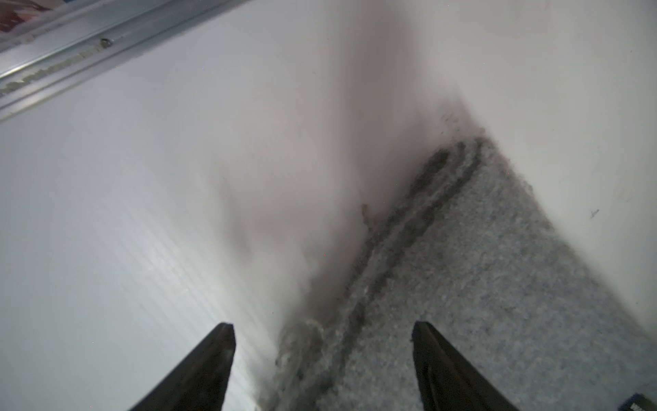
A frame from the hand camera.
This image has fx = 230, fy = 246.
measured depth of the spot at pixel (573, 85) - 7 in
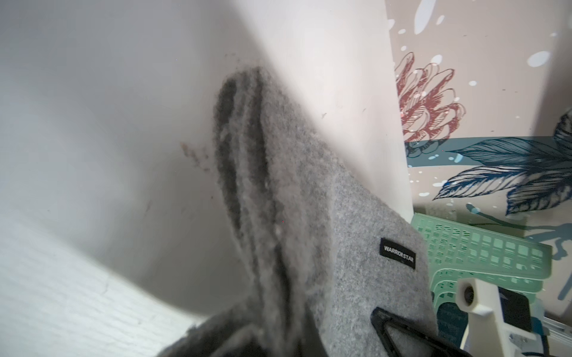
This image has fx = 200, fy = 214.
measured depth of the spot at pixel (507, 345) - 6 in
